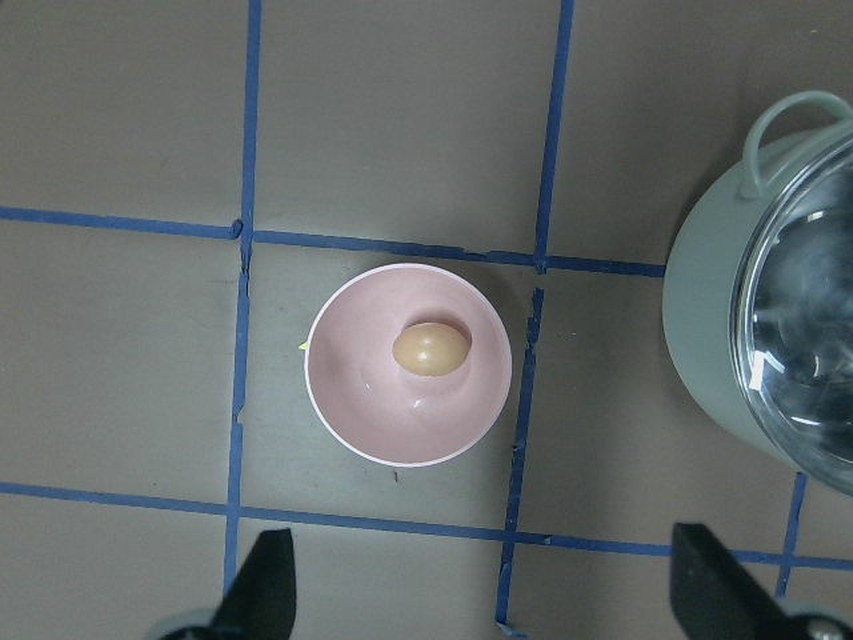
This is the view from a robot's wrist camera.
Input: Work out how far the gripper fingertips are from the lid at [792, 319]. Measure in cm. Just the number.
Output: 39.8
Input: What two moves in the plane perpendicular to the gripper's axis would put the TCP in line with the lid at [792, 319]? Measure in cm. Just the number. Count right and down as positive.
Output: 25.7, -2.8
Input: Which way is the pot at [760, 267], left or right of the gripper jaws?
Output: right
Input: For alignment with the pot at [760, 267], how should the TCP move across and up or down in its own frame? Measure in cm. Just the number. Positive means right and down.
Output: 18.5, -6.8
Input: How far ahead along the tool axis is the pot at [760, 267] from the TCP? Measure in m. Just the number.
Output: 0.216
